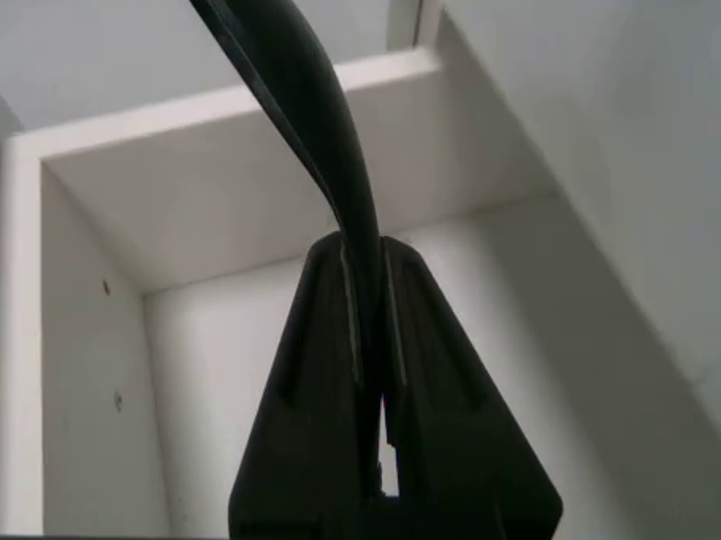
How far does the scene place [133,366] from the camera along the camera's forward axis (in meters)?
0.274

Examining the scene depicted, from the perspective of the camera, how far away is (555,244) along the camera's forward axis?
0.359 metres

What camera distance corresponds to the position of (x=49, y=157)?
8.59 inches

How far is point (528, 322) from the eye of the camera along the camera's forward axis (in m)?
0.334

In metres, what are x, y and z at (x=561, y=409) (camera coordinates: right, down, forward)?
(0.115, 0.080, 0.308)

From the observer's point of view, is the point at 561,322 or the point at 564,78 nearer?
the point at 564,78

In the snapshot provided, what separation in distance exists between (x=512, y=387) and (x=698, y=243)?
205 millimetres

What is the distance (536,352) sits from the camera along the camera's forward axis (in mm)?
325

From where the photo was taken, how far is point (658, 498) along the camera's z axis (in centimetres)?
28.5

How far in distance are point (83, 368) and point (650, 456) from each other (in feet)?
0.960

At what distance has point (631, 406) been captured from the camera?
1.014 ft

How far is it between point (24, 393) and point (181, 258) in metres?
0.147

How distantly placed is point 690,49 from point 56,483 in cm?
21.2

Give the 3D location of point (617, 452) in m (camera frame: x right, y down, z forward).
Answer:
(0.141, 0.100, 0.297)

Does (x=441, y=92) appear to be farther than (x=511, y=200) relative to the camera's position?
No

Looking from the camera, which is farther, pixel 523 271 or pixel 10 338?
pixel 523 271

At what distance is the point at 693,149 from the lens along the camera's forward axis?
4.66 inches

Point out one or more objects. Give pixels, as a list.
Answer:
- spoon (287, 78)
